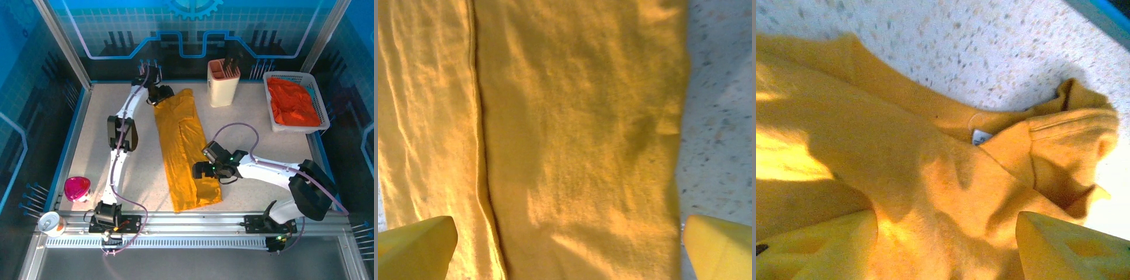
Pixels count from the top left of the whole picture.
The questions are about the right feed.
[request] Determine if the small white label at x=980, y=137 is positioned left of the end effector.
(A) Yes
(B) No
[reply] B
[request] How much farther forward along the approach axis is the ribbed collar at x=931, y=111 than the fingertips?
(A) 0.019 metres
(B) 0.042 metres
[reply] B
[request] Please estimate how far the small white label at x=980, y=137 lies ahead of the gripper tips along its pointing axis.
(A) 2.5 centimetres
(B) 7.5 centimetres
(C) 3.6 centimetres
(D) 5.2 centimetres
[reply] D
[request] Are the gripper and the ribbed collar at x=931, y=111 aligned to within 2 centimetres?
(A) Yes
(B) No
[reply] B
